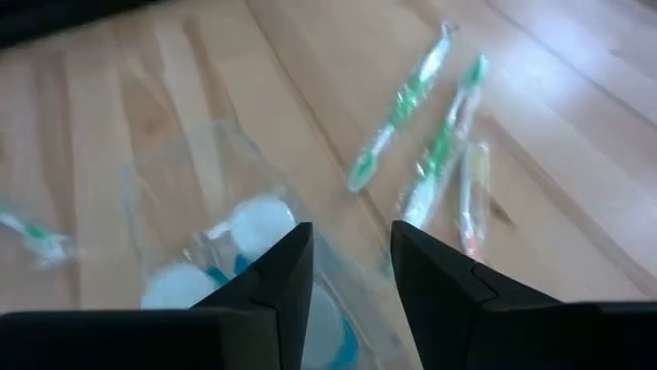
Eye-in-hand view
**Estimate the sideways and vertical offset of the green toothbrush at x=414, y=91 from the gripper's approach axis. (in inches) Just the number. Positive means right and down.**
2.3, -1.2

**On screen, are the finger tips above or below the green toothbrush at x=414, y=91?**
below

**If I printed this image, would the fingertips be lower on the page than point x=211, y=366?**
no

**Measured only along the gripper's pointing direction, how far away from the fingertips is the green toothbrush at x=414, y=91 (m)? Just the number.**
0.178

